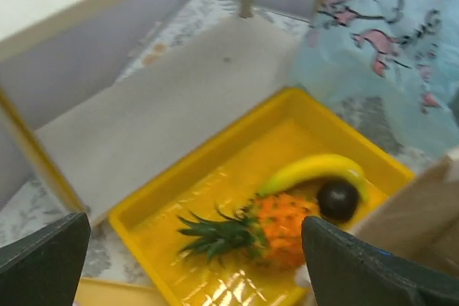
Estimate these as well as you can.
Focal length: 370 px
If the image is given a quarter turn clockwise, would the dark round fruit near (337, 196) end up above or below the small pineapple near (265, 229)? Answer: Below
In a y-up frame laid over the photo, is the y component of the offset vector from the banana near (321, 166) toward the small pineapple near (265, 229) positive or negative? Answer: Negative
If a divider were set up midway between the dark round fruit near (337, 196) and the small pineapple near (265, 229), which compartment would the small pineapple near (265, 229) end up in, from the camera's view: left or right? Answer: Left
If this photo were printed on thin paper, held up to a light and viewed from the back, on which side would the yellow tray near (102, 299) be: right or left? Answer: Right
